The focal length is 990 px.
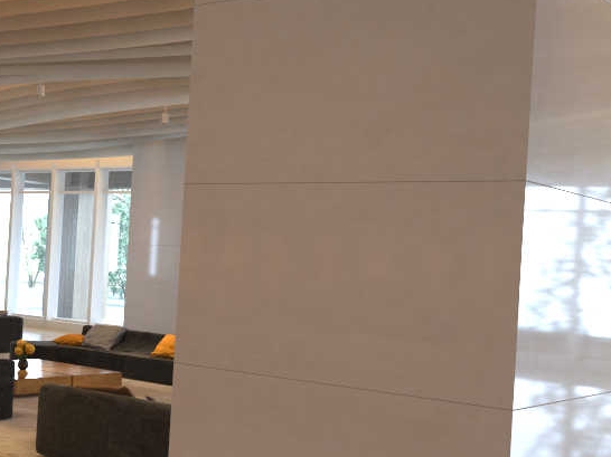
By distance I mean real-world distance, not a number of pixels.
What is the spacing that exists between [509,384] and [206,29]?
1.60 meters

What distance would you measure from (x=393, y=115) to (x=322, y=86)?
280 millimetres

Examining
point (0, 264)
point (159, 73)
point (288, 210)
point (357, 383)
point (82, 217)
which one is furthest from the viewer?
point (0, 264)

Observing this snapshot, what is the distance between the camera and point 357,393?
2.99 metres

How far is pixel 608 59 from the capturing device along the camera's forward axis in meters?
3.24

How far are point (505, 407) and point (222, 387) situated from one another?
1004 millimetres

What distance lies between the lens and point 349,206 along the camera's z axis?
10.0 ft

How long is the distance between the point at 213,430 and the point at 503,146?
1.35 meters

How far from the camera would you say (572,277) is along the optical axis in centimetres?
304

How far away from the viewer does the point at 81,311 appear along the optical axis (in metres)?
20.9

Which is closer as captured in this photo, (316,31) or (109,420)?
(316,31)

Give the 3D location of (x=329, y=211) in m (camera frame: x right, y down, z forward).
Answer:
(0.07, -0.05, 3.10)

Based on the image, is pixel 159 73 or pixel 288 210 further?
pixel 159 73

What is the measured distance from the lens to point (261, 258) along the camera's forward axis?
324 cm

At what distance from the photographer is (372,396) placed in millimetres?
2963

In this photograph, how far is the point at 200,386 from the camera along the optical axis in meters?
3.35

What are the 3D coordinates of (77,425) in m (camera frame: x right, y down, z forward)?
(-1.72, 1.49, 7.36)

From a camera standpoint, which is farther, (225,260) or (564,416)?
(225,260)

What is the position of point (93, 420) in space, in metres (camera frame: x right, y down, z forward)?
(-1.58, 1.43, 7.27)

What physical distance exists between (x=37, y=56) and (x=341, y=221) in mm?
7398

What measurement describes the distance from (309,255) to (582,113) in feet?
3.06

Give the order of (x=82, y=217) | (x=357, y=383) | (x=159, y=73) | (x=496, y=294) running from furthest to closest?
(x=82, y=217) → (x=159, y=73) → (x=357, y=383) → (x=496, y=294)

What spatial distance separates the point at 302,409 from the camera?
310 centimetres
